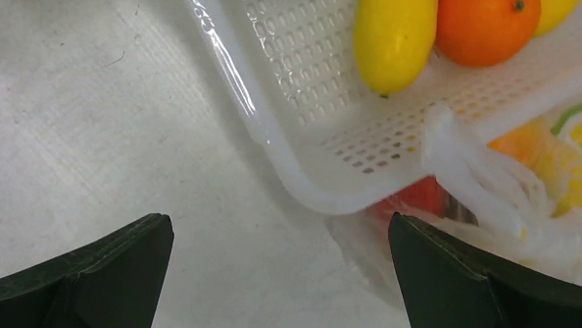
Prompt: Would a robot that believes the orange at 486,13 is further left than the yellow lemon at 395,13 in this view be mistaken?
a: yes
b: no
Response: a

Prompt: If you push the orange at 486,13 sideways from its left side, as seen from the camera, does it move away from the gripper or toward the gripper?
a: away from the gripper
b: toward the gripper
Response: a

Prompt: Suppose a sheet of paper hides the photo's left half. Would most of the yellow lemon at 395,13 be hidden?
a: yes
b: no
Response: b

